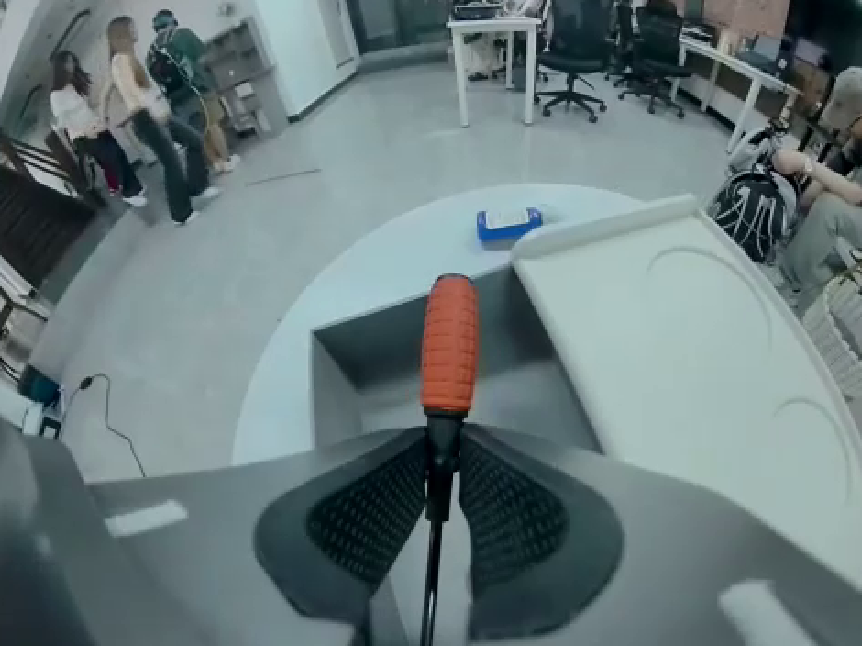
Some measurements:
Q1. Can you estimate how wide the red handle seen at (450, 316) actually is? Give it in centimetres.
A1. 2.4

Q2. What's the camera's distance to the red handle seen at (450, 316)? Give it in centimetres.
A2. 12.2

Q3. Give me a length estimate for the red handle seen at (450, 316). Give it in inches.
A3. 2.4

